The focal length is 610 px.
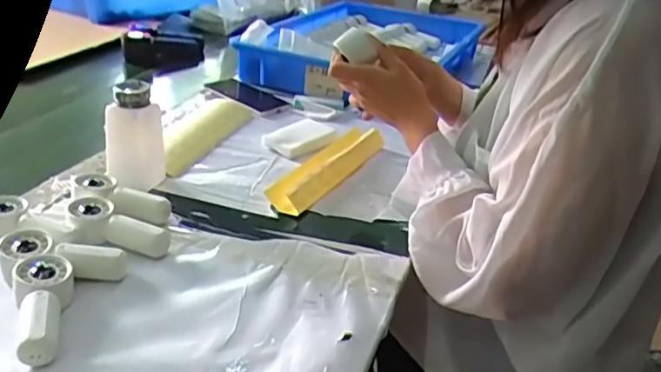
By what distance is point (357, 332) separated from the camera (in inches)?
21.17

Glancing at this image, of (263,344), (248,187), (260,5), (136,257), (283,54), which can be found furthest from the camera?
(260,5)

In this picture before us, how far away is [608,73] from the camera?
516 mm

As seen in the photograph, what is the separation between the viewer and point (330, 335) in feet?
1.750

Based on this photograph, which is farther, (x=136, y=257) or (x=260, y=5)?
(x=260, y=5)

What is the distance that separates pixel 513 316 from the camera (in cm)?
61.4

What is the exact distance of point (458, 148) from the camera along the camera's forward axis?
671 millimetres

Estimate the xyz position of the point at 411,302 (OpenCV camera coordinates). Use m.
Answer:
(0.101, 0.144, 0.758)

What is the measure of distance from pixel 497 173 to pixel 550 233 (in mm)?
79

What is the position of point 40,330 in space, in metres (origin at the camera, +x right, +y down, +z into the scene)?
(-0.224, 0.112, 0.471)

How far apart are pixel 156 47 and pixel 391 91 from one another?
770 millimetres

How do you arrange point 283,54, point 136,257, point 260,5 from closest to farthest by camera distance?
point 136,257, point 283,54, point 260,5

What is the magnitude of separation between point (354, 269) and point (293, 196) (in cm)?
13.3

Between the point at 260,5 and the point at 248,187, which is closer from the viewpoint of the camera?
the point at 248,187

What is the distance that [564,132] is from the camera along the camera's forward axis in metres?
0.507

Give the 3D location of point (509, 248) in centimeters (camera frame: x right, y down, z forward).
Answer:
(16.5, 5.8, 56.5)

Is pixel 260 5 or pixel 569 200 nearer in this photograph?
pixel 569 200

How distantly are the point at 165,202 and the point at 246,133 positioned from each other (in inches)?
11.66

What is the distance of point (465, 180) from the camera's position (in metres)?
0.627

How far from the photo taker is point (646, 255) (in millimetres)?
582

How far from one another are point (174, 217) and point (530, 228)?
387 millimetres

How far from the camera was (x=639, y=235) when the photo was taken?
0.568 meters

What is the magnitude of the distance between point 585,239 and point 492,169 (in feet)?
0.360
